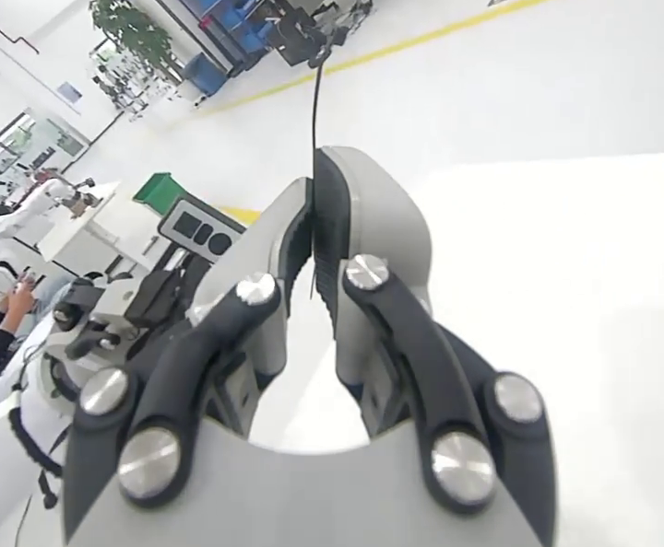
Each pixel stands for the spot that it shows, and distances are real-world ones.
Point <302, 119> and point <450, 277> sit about 2591 mm from each other.
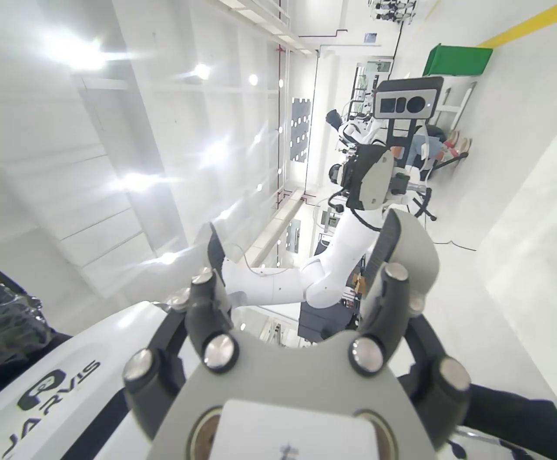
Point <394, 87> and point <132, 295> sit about 6048 mm from each other.
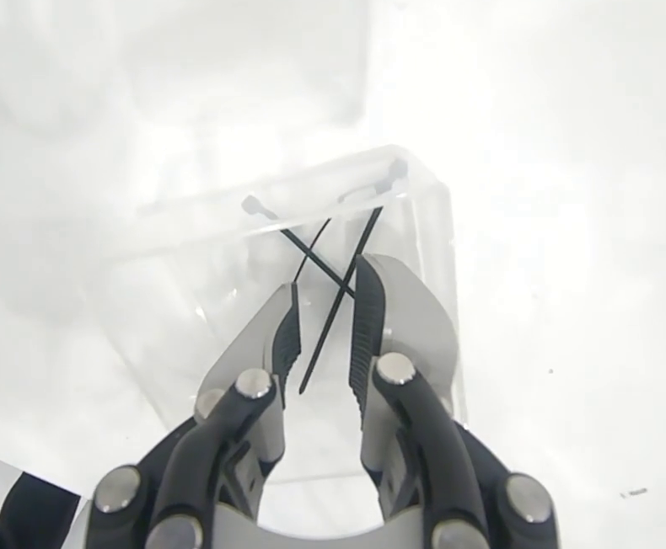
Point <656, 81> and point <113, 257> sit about 180 mm from each other.
